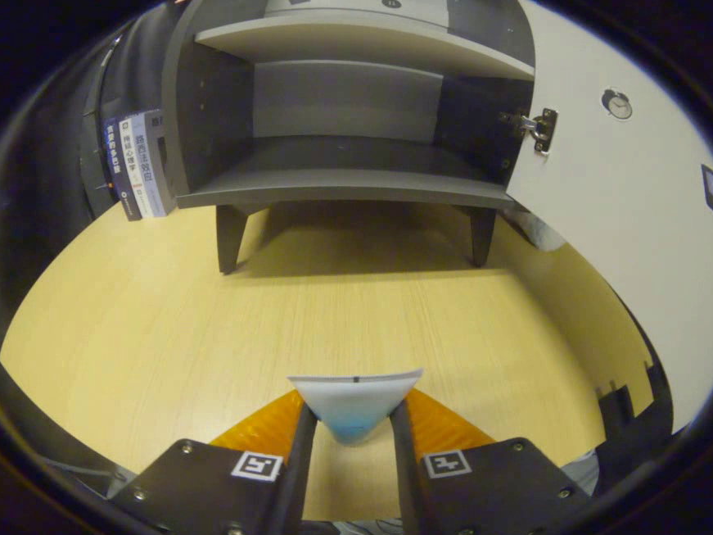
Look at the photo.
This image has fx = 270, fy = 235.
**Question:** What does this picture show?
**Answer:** A gripper holds a small white and blue item above a light wooden surface, facing a dark grey cabinet with its white door open and some books standing to its left.

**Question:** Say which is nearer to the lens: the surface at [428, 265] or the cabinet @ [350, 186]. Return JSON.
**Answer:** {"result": "cabinet @ [350, 186]"}

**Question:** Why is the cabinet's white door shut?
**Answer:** The white door isn't shut; it is swung open to the right.

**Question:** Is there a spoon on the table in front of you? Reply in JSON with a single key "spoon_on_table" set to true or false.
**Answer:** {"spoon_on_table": false}

